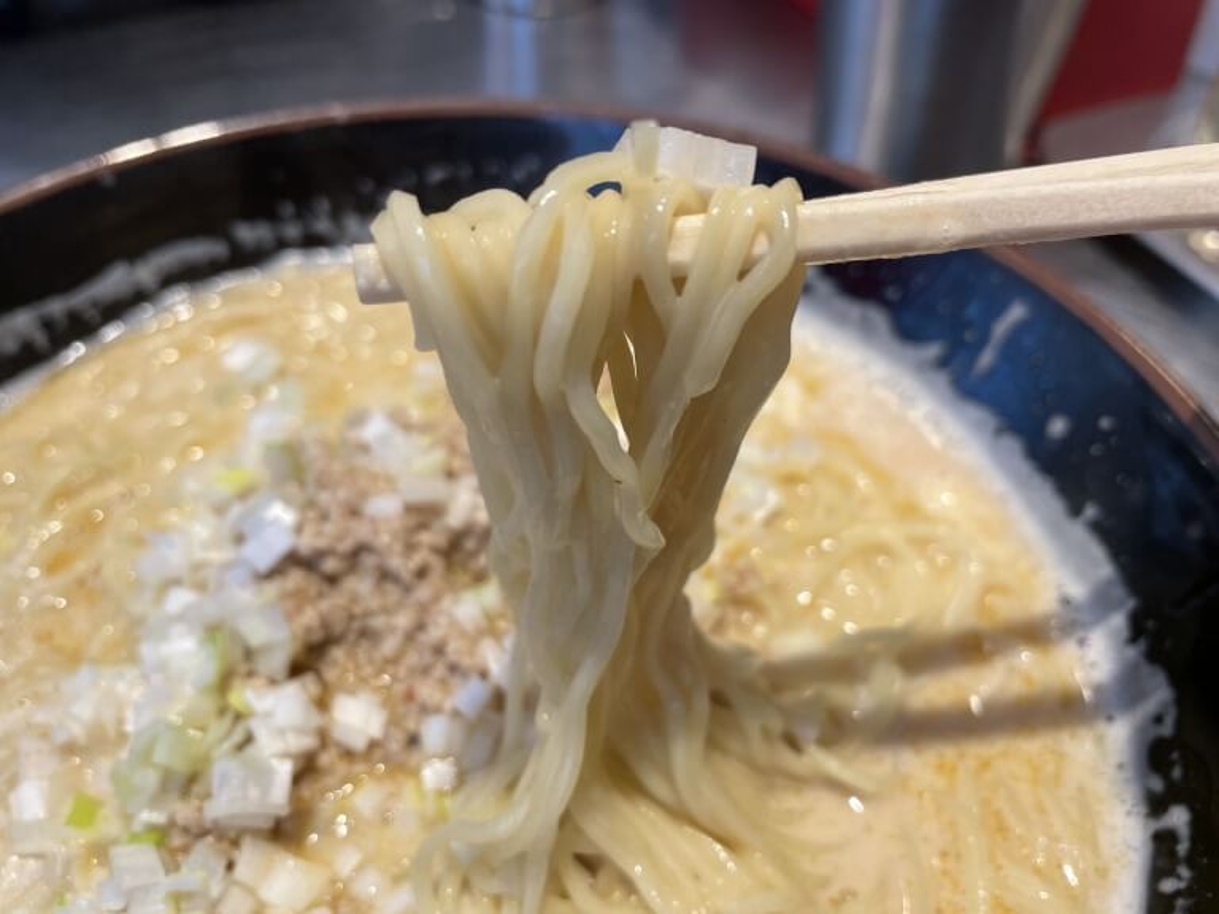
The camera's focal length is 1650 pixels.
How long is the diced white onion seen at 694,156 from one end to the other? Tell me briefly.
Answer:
Somewhere around 0.6 inches.
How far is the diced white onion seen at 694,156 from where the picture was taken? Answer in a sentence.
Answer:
I'd estimate 6.7 inches.
